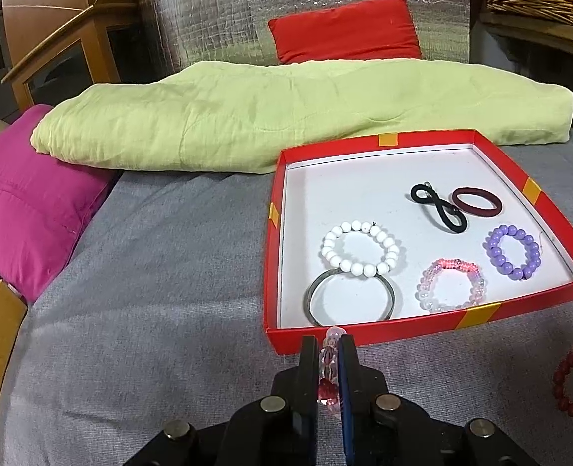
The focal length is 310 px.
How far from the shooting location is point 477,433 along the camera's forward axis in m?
0.052

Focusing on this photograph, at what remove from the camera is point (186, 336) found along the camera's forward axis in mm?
226

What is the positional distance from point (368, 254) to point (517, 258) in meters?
0.132

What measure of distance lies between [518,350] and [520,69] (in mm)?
1120

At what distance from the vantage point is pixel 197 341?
0.220m

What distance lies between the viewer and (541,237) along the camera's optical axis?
0.213 meters

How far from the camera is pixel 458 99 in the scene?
1.216 feet

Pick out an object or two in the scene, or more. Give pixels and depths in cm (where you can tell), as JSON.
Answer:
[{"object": "pink-clear bracelet", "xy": [451, 284]}, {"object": "pale pink bead bracelet", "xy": [330, 371]}, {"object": "magenta cushion", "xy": [20, 203]}, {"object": "black hair tie", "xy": [442, 206]}, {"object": "metal bangle", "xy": [351, 297]}, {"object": "red tray", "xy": [428, 328], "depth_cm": 17.1}]

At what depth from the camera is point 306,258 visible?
10.11 inches

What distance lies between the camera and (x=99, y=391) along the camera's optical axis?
0.195 m

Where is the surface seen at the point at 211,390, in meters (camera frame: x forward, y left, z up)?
(0.185, 0.054, -0.106)

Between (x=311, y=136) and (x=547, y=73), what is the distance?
99.3 cm

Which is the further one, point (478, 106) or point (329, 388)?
point (478, 106)

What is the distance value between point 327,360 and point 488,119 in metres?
0.416

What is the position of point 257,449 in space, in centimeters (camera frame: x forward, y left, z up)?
(5.9, 0.8, -5.0)

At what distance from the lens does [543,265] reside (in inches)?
7.50

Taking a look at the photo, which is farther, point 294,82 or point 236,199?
point 294,82

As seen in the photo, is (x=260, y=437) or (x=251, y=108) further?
(x=251, y=108)
